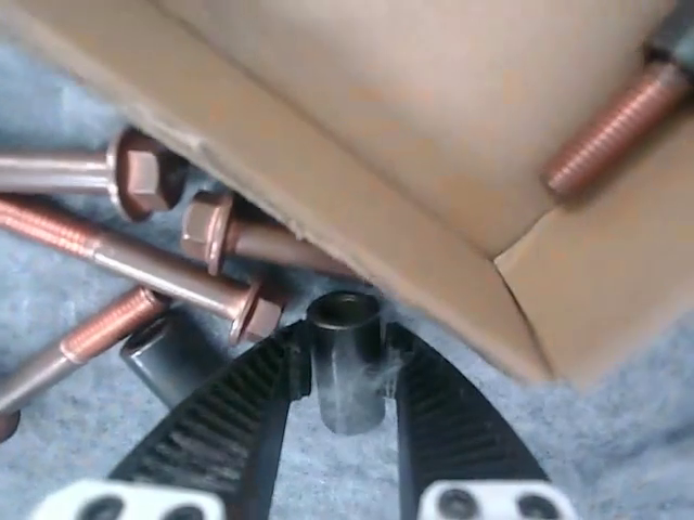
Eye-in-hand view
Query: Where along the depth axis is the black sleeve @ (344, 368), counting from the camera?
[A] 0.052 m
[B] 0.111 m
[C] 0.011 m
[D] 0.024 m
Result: B
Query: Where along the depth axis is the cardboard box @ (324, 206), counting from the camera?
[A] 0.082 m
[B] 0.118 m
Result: A
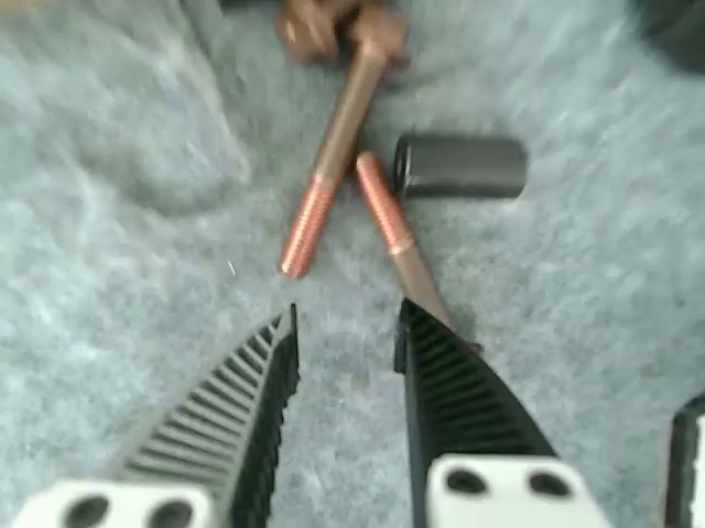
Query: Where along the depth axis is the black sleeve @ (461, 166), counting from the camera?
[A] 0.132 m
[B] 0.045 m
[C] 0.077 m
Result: A
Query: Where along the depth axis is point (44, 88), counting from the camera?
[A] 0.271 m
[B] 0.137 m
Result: B
